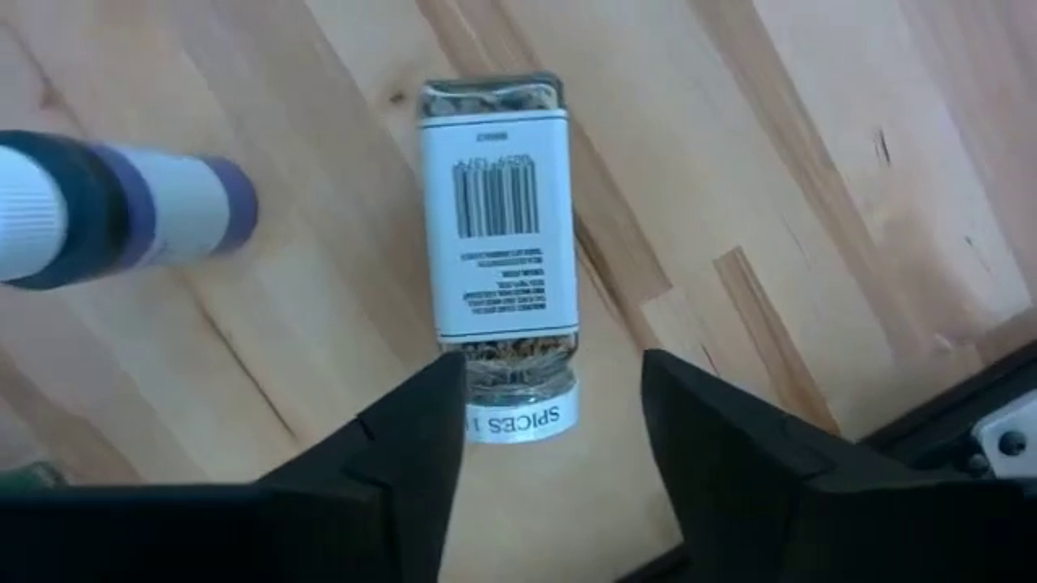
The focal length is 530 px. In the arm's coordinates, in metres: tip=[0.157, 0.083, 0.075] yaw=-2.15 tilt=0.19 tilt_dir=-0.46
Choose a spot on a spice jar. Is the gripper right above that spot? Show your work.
Spice jar: at (498, 276)
Going straight down, the gripper lands at: (557, 325)
Gap right in the picture: about -0.017 m
Gap up in the picture: about 0.015 m
Picture right, in the arm's axes = (cos(yaw), sin(yaw)) = (cos(-2.15), sin(-2.15)) = (-0.547, -0.837)
Picture up, in the arm's axes = (-sin(yaw), cos(yaw)) = (0.837, -0.547)
Move = gap right * picture right + gap up * picture up = -0.017 * (-0.547, -0.837) + 0.015 * (0.837, -0.547) = (0.022, 0.006) m
Goal = tip + move = (0.157, 0.083) + (0.022, 0.006) = (0.179, 0.089) m
Length of the move = sqrt(0.022^2 + 0.006^2) = 0.023 m
Lined up (within 0.02 m)? 0.023 >= 0.02, so no
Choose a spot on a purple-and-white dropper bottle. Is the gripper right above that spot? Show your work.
Purple-and-white dropper bottle: at (122, 208)
Going straight down, the gripper lands at: (557, 325)
Gap right in the picture: about -0.103 m
Gap up in the picture: about 0.034 m
Picture right, in the arm's axes = (cos(yaw), sin(yaw)) = (cos(-2.15), sin(-2.15)) = (-0.547, -0.837)
Picture up, in the arm's axes = (-sin(yaw), cos(yaw)) = (0.837, -0.547)
Move = gap right * picture right + gap up * picture up = -0.103 * (-0.547, -0.837) + 0.034 * (0.837, -0.547) = (0.085, 0.068) m
Goal = tip + move = (0.157, 0.083) + (0.085, 0.068) = (0.242, 0.151) m
Length of the move = sqrt(0.085^2 + 0.068^2) = 0.109 m
Lined up (within 0.02 m)? 0.109 >= 0.02, so no
